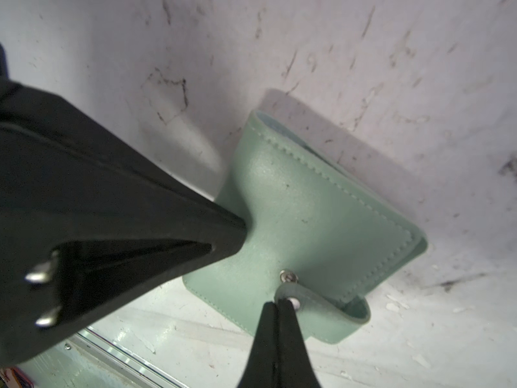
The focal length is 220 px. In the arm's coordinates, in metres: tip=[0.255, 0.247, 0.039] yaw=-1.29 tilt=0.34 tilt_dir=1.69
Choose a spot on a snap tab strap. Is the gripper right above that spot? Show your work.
Snap tab strap: pixel (324, 312)
Going straight down, the gripper lands at: (284, 293)
Error right in the picture ≈ 0.020 m
Error up in the picture ≈ 0.000 m
Picture right, in the arm's axes = (cos(yaw), sin(yaw)) = (cos(-1.29), sin(-1.29)) = (0.277, -0.961)
Picture up, in the arm's axes = (-sin(yaw), cos(yaw)) = (0.961, 0.277)
Move = error right × picture right + error up × picture up = 0.020 × (0.277, -0.961) + 0.000 × (0.961, 0.277) = (0.006, -0.019) m
Goal = tip + move = (0.255, 0.247) + (0.006, -0.019) = (0.261, 0.228) m
Distance to move = √(0.006² + (-0.019)²) = 0.01992 m
Lined up (within 0.02 m)? 0.01992 < 0.02, so yes
